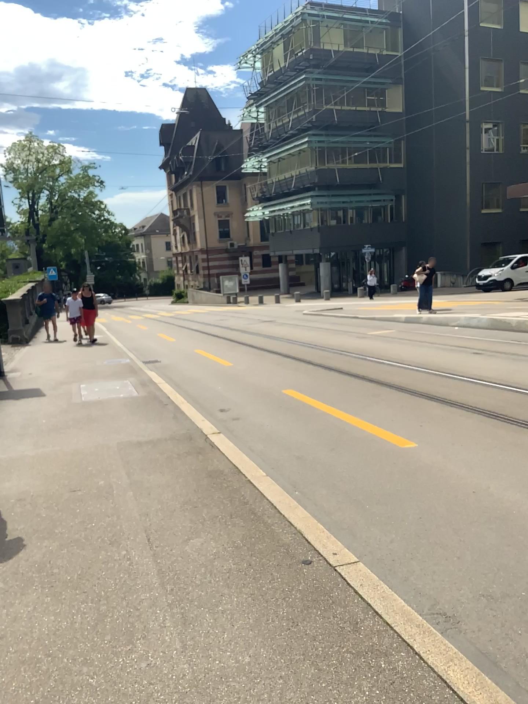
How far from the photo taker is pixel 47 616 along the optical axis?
261cm

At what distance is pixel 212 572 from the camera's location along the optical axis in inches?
115

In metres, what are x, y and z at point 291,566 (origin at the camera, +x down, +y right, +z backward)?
(1.11, 0.14, -2.95)

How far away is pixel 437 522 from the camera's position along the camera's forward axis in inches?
137

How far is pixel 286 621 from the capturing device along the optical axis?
2.47m

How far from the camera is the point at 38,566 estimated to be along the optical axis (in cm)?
306

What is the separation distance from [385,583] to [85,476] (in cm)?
254

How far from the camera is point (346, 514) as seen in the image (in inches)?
144

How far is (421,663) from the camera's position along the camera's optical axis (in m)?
2.19

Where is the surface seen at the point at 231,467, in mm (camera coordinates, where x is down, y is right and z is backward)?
(939, -243, -4477)

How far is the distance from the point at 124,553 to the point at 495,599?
188 centimetres

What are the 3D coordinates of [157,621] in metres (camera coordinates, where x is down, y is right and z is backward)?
(1.19, -0.46, -2.52)

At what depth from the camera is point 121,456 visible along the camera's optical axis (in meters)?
4.91

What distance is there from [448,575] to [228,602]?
1.11 metres

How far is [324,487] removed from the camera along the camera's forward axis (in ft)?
13.6
